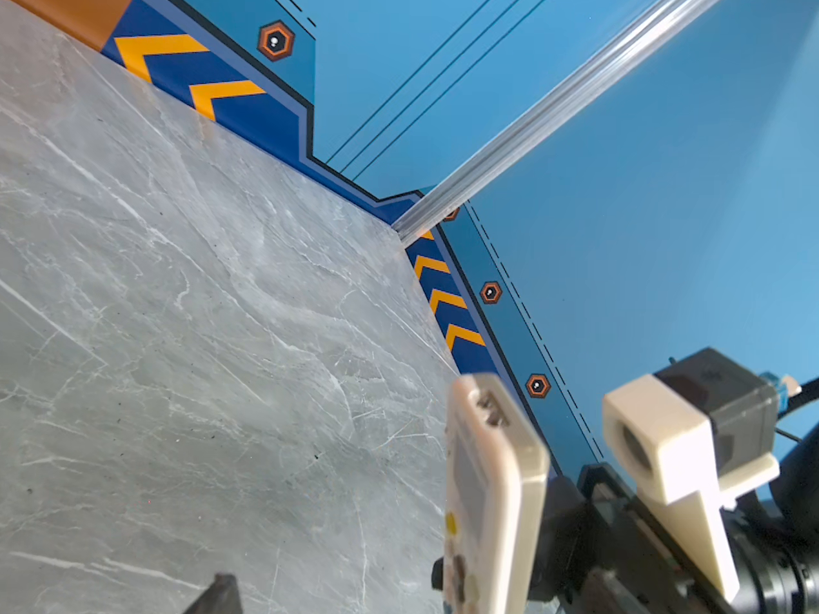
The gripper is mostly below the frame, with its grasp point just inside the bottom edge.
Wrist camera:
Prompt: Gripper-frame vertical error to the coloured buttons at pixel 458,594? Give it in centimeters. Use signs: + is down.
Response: +6.2

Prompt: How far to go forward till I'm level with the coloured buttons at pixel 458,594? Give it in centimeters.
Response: 4.6

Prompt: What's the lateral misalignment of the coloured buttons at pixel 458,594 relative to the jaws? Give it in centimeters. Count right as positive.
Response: +1.8

